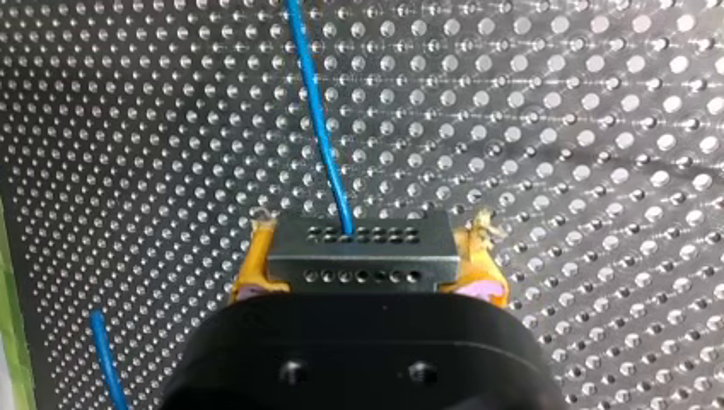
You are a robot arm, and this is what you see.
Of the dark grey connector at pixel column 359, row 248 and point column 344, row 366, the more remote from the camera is the dark grey connector at pixel column 359, row 248.
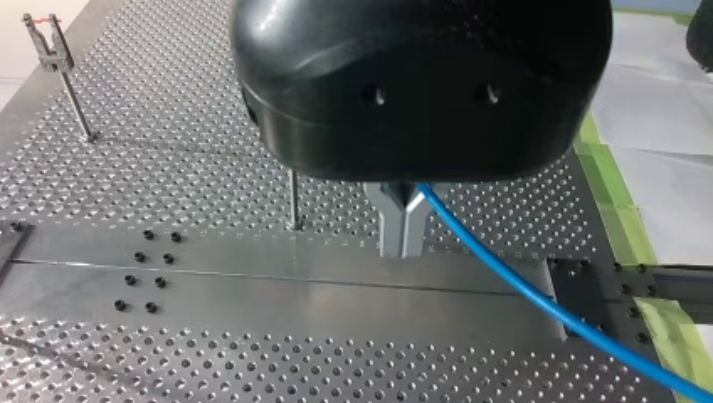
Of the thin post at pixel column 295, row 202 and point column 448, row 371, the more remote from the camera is the thin post at pixel column 295, row 202.
